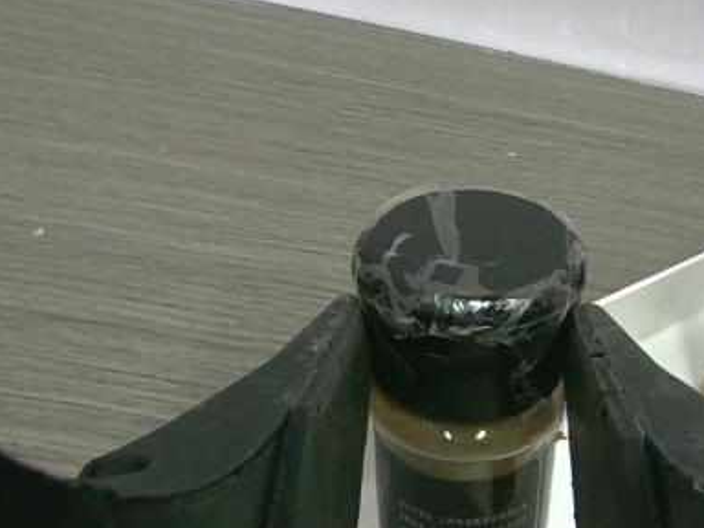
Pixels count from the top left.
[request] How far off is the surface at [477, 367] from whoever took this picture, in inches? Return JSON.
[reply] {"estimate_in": 4.9}
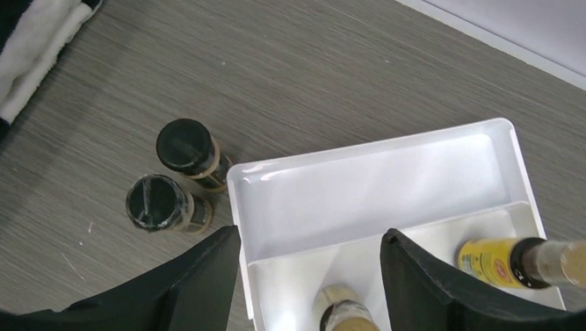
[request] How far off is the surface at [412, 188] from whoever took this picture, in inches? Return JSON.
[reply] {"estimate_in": 14.6}
